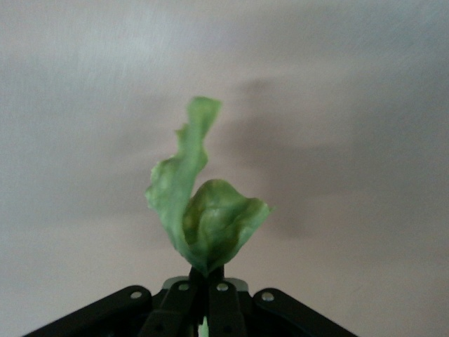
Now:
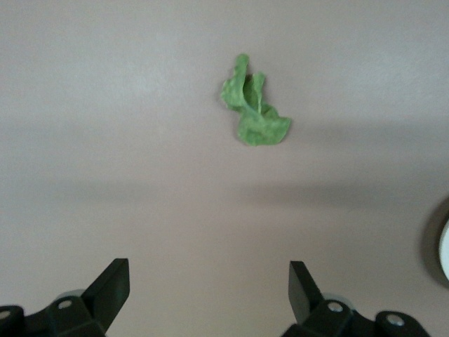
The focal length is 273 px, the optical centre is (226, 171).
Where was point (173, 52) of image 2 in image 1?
[31, 108]
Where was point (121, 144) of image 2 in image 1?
[11, 242]
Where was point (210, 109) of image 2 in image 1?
[119, 186]
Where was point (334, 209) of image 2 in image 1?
[332, 290]
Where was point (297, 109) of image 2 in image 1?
[256, 169]
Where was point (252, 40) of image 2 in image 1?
[154, 69]
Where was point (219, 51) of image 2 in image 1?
[104, 97]
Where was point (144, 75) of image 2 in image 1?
[2, 150]
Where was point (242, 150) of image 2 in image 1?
hidden
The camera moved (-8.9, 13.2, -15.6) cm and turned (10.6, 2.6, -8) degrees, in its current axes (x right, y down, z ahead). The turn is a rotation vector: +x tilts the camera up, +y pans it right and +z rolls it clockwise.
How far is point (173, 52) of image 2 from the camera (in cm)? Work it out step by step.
Match in image 1: (31, 108)
Lens distortion: small
With the camera's turn undone = (31, 108) rotated by (-10.6, -2.6, 8) degrees = (26, 131)
Parallax in x = 26 − 173 = -147 px
Pixels from centre = 26 − 226 = -200 px
Depth = (focal length × move right − pixels from centre × move ahead) ÷ parallax = (273 × (-8.9) − (-200) × (-15.6)) ÷ (-147) = (-2429.7 − 3120) ÷ (-147) = -5549.7 ÷ (-147) = 37.8 cm
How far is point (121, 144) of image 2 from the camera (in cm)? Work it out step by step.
Match in image 1: (11, 242)
Lens distortion: small
With the camera's turn undone = (11, 242) rotated by (-10.6, -2.6, 8) degrees = (-36, 268)
Parallax in x = -36 − 121 = -157 px
Pixels from centre = -36 − 226 = -262 px
Depth = (focal length × move right − pixels from centre × move ahead) ÷ parallax = (273 × (-8.9) − (-262) × (-15.6)) ÷ (-157) = (-2429.7 − 4087.2) ÷ (-157) = -6516.9 ÷ (-157) = 41.5 cm
